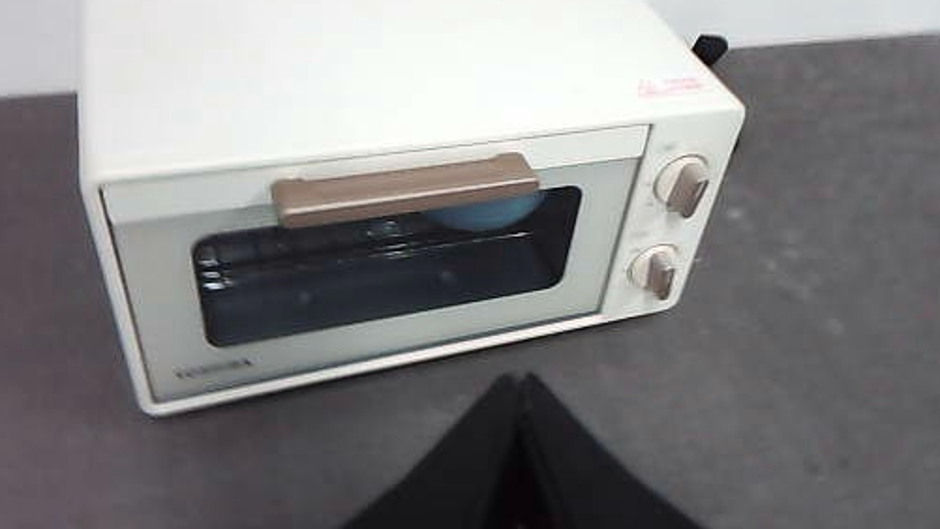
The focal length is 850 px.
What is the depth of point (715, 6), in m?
0.945
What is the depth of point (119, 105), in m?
0.427
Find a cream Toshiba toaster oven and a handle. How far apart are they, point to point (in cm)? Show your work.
Cream Toshiba toaster oven: at (355, 167), depth ≈ 43.1 cm
Handle: at (304, 201), depth ≈ 41.3 cm
Offset in the image plane ≈ 2.8 cm
Depth offset = 43.1 - 41.3 = 1.8 cm
Total distance = sqrt(offset in the image plane^2 + depth offset^2) = sqrt(2.8^2 + 1.8^2) = 3.3 cm
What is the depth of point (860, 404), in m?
0.616
